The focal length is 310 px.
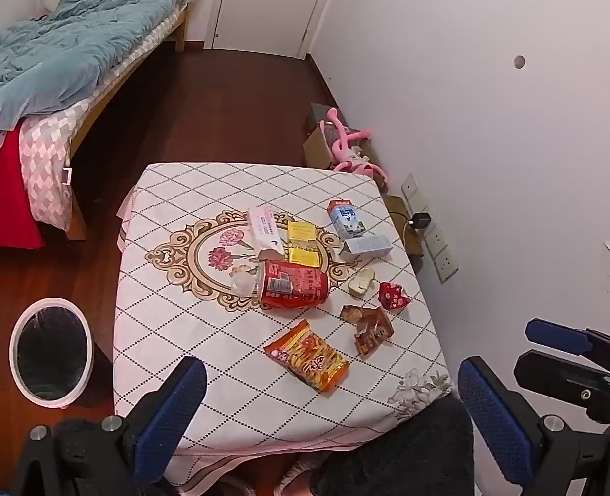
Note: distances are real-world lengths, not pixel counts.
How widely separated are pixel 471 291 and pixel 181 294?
78.9 cm

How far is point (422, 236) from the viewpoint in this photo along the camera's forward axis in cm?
103.5

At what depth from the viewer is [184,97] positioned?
156.9 centimetres

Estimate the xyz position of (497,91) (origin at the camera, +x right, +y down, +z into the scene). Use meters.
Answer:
(0.554, -0.479, 0.684)

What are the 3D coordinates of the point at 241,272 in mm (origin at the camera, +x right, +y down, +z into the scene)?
(-106, 40, 504)

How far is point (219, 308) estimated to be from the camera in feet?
1.508

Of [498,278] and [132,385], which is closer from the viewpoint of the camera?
[132,385]

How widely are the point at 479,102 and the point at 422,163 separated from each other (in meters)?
0.336

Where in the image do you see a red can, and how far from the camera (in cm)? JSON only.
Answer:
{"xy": [292, 284], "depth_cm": 45.5}

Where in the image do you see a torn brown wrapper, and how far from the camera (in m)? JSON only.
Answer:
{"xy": [371, 330], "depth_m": 0.487}

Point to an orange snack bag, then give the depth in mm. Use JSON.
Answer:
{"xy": [307, 355], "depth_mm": 431}

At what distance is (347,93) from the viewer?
1.671 m

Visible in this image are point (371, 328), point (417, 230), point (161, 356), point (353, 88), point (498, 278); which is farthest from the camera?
point (353, 88)

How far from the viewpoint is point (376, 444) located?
1.500 ft

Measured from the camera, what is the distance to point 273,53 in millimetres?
2341

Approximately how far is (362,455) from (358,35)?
2.006 metres

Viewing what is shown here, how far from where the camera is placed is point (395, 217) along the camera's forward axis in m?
1.044

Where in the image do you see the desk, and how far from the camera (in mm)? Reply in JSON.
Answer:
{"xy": [209, 330], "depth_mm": 433}

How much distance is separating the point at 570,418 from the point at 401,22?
1644 millimetres

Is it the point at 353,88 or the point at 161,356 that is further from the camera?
the point at 353,88

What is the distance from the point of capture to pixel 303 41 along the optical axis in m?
2.272
